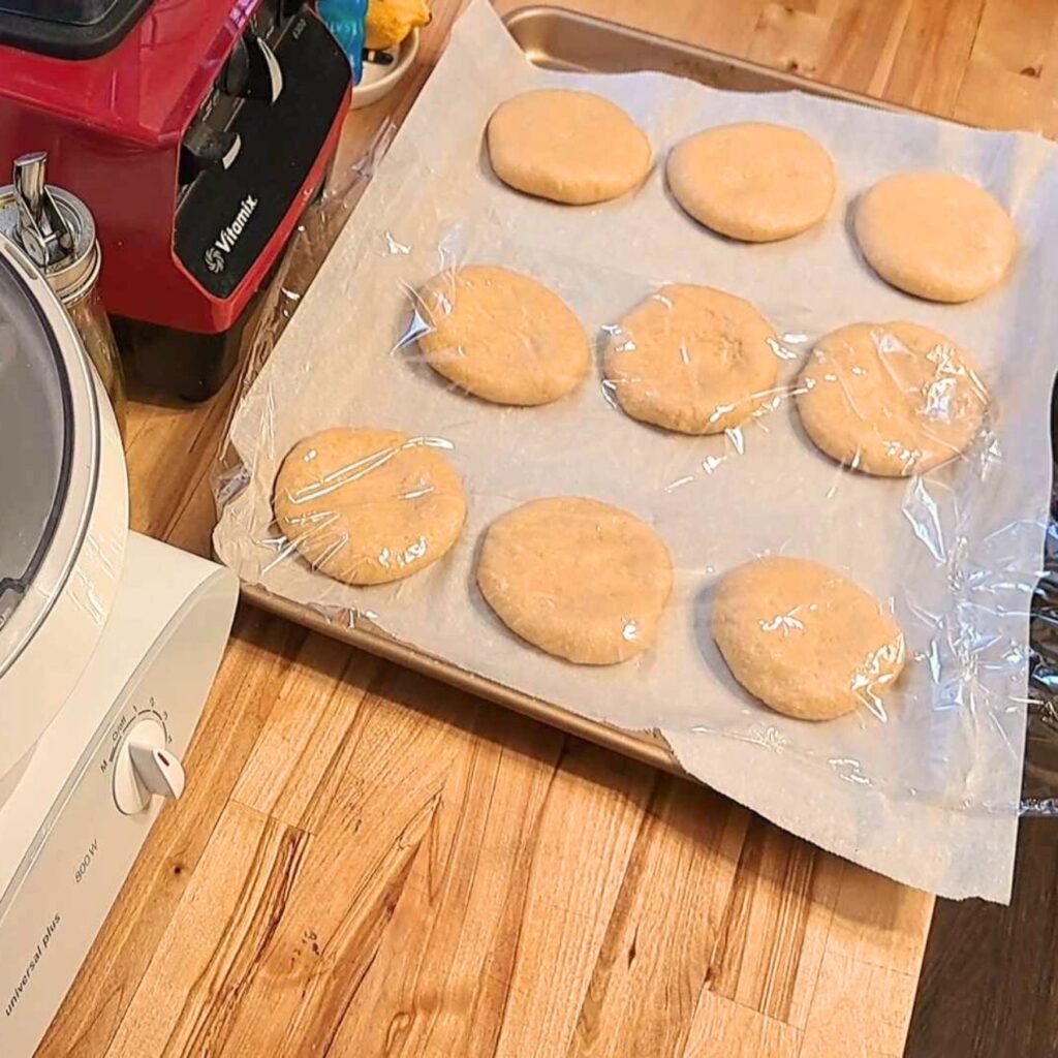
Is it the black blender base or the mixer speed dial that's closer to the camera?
mixer speed dial
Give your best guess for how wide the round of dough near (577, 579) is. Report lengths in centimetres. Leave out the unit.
8.5
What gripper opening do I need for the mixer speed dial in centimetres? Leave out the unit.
4.2
